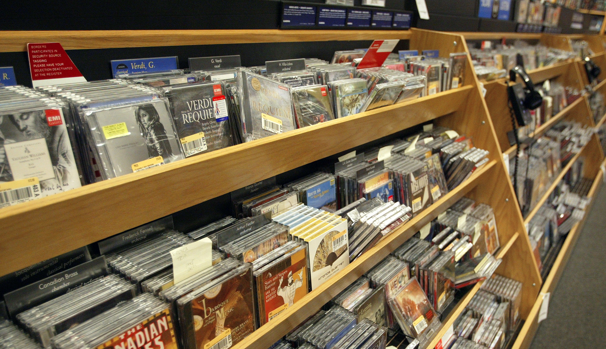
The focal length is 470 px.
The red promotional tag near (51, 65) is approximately 11 cm in width.
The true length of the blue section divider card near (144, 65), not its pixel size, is 13 cm.
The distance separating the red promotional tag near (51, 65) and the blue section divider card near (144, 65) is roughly 16 cm.
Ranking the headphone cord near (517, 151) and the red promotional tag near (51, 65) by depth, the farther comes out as the headphone cord.
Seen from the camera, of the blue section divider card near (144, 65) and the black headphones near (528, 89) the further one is the black headphones.
